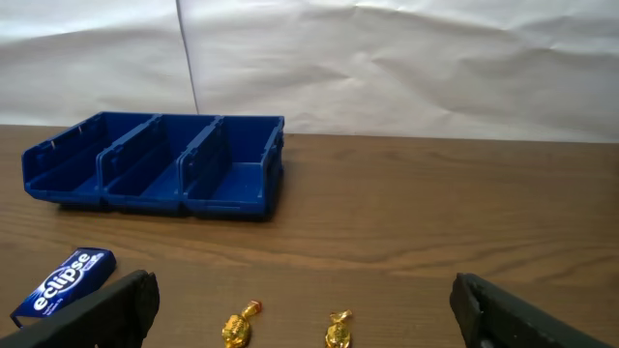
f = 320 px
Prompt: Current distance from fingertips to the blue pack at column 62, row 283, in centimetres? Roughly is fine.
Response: 28 cm.

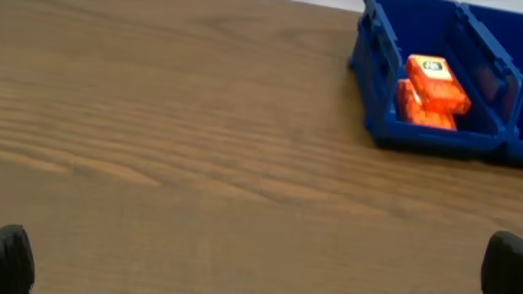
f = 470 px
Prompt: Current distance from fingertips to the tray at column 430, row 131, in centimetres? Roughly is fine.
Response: 30 cm.

